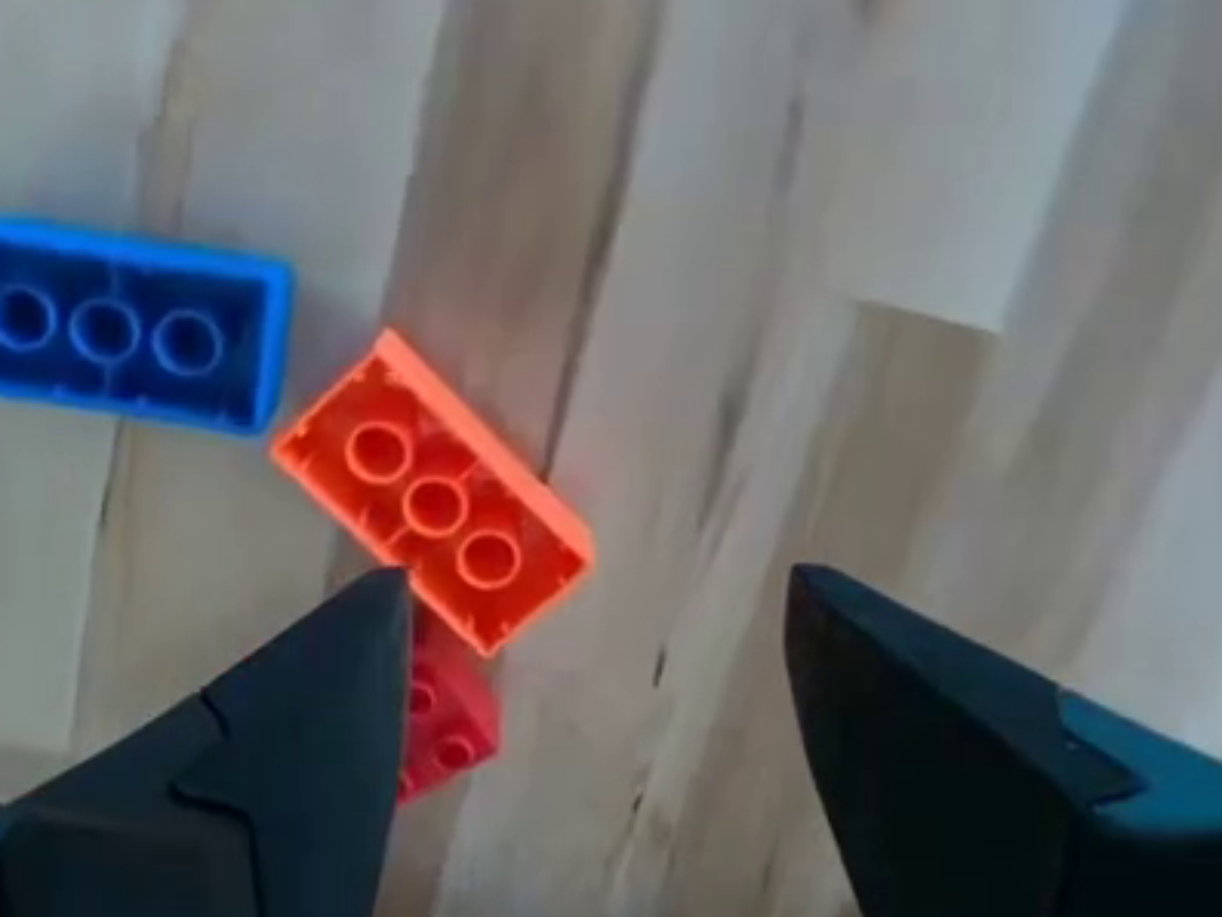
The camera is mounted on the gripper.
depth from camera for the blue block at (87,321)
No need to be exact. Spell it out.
Nineteen centimetres
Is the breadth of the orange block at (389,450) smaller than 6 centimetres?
Yes
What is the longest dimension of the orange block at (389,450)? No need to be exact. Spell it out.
Six centimetres
